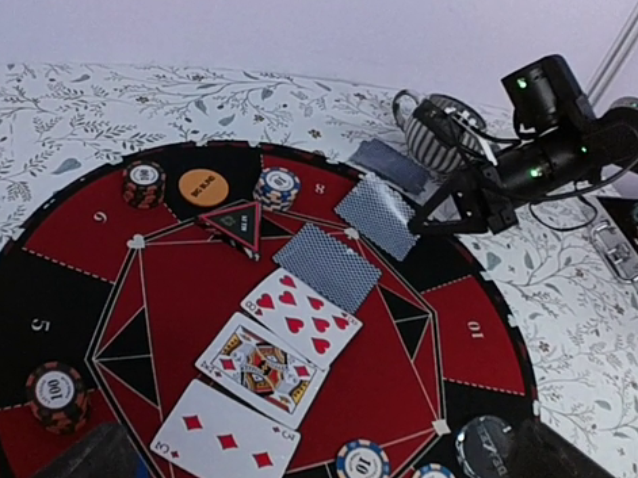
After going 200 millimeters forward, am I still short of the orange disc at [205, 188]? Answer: yes
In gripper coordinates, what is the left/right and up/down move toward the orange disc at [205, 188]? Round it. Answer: It's 0.11 meters left and 0.07 meters down in the gripper's frame.
